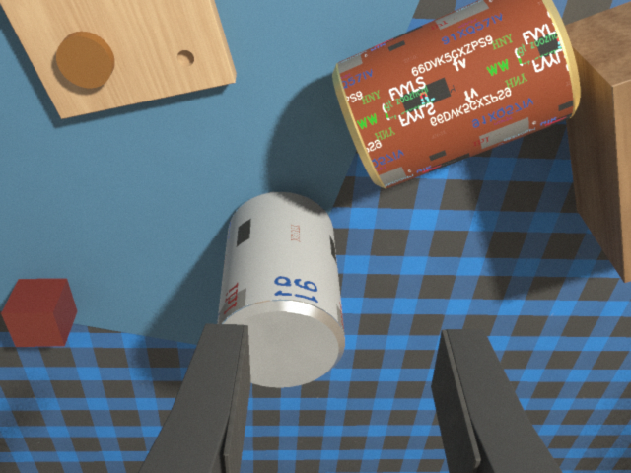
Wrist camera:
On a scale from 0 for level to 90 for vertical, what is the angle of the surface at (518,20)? 59°.
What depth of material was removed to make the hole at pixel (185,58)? 0.5 cm.
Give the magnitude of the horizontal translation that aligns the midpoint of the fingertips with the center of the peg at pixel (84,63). 12.6 cm.
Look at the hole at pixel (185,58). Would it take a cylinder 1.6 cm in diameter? No.
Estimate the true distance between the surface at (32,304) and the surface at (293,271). 20.8 cm.
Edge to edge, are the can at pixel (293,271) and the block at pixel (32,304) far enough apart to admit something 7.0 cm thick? Yes.
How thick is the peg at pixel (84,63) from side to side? 2.9 cm.
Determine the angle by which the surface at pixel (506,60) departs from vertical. 57°.
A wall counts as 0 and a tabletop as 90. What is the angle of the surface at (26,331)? 90°.
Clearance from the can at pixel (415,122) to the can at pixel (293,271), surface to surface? 5.5 cm.
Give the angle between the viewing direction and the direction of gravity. 39°.
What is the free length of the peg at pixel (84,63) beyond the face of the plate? 0.8 cm.
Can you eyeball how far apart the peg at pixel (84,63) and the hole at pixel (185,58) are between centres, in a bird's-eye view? 5.3 cm.
